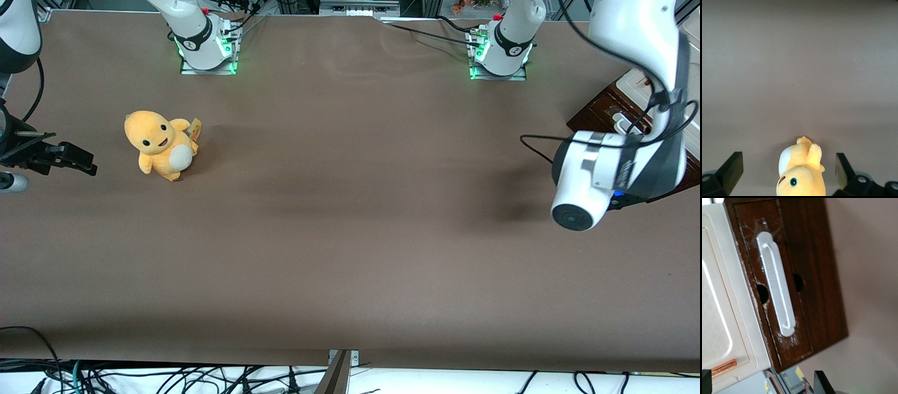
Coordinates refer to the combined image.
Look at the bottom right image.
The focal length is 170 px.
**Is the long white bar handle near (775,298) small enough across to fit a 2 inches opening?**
yes

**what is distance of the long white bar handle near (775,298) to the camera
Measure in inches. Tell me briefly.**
The distance between the lens and the long white bar handle near (775,298) is 13.5 inches.

